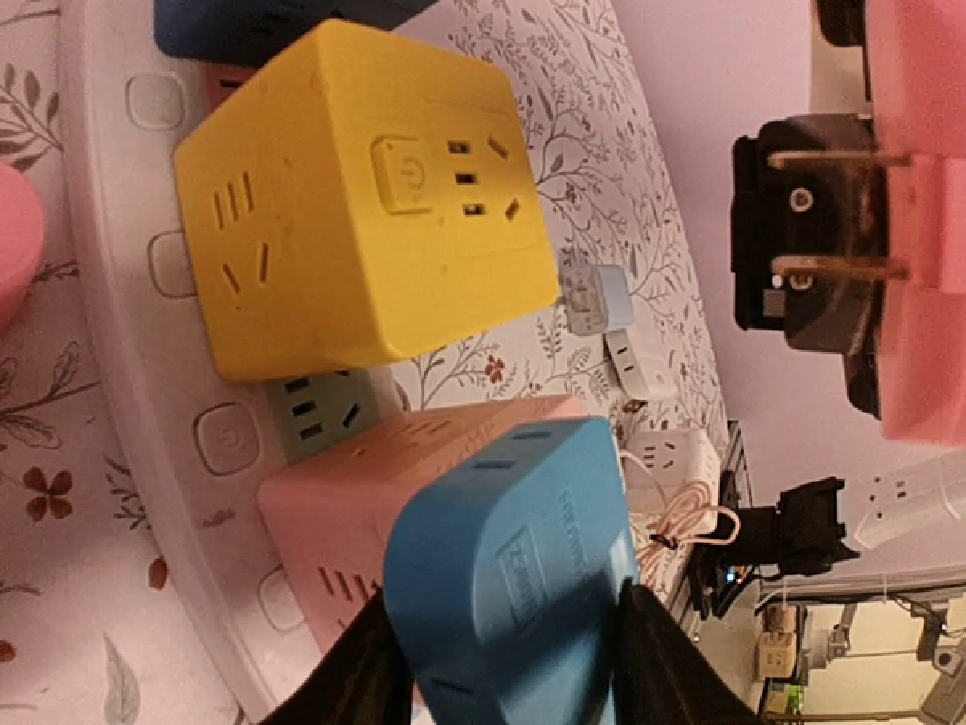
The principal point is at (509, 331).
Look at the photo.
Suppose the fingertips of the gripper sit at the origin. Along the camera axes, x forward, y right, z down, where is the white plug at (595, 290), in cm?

(21.8, 4.9, -7.6)

